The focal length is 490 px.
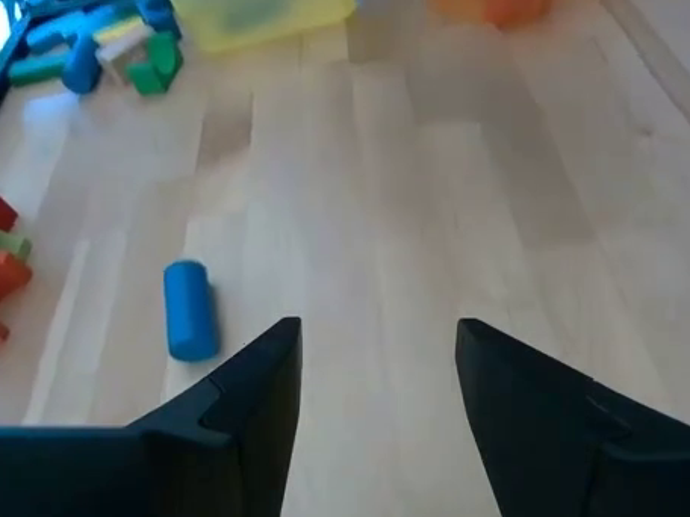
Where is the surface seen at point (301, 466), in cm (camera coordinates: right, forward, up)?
(-2.3, 26.2, -11.2)

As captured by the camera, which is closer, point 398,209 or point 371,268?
point 371,268

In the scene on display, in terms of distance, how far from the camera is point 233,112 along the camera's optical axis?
0.44m

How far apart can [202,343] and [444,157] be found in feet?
0.72

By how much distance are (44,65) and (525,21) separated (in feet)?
1.64

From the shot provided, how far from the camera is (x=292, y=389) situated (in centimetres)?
9.2

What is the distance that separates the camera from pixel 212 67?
0.49 m

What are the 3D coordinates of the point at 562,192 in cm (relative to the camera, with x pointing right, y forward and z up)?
(14.7, 34.0, 4.5)

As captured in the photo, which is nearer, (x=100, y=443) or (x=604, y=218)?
(x=100, y=443)

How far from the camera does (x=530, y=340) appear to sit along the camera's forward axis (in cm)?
28.4

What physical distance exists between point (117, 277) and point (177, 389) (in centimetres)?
10.9

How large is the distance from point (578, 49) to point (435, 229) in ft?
0.74

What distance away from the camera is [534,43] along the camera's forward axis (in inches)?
17.15

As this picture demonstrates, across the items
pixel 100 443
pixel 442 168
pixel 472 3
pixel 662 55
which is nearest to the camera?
pixel 100 443

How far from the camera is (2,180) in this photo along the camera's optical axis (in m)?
0.44

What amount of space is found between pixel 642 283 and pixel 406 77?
254mm

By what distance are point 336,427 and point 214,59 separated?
396 millimetres

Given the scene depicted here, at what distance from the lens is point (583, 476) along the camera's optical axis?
63 mm

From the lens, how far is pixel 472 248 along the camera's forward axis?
1.064 feet

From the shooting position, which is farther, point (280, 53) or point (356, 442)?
point (280, 53)

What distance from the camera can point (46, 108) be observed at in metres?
0.49

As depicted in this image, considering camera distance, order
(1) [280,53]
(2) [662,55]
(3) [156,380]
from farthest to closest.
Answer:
1. (1) [280,53]
2. (2) [662,55]
3. (3) [156,380]

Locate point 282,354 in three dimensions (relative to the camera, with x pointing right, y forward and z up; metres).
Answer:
(-0.011, 0.083, -0.016)
